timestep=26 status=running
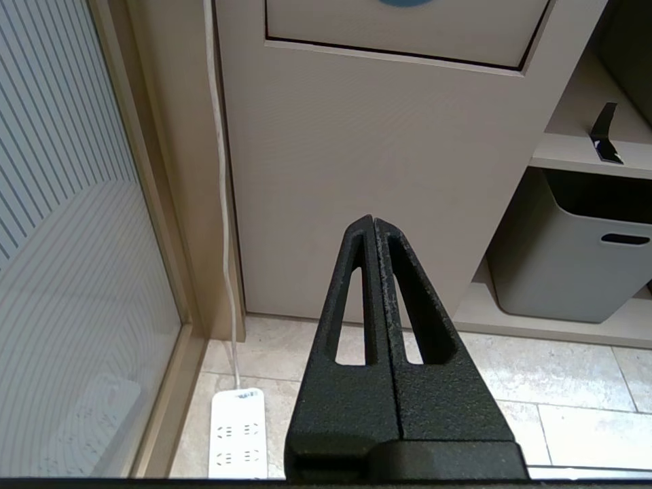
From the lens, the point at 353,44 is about 49.4 cm away.
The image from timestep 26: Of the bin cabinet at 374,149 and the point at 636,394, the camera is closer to the bin cabinet at 374,149.
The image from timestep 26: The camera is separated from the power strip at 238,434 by 72.3 cm.
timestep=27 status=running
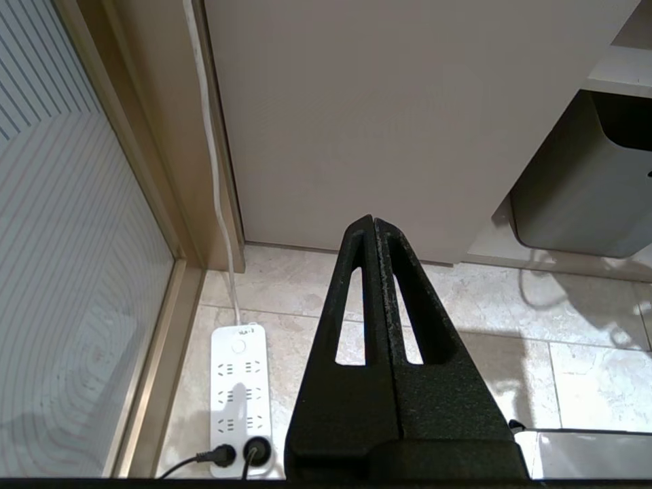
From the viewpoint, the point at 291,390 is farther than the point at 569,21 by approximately 31.7 cm.
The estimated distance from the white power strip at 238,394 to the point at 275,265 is 24.6 cm.
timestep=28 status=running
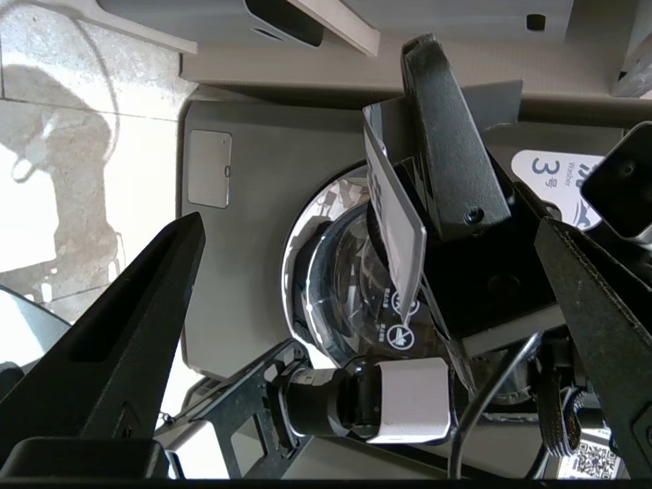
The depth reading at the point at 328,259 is 86.4 cm.
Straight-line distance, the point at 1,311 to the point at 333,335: 57.0 cm.
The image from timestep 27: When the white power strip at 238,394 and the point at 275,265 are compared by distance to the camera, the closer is the white power strip at 238,394.
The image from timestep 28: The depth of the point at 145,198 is 98.7 cm.
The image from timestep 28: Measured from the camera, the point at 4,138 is 70.4 cm away.
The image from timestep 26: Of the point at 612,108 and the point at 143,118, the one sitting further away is the point at 612,108.
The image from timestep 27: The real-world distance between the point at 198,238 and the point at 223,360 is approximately 20.1 cm.
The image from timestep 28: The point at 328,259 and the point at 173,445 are 50.2 cm apart.
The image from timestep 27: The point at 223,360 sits 71.6 cm from the camera.
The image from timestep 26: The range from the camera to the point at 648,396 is 84.5 cm.
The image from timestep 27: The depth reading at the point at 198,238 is 72.7 cm.
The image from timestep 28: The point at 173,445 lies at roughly 41.1 cm from the camera.
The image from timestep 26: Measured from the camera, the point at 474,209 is 64.9 cm away.
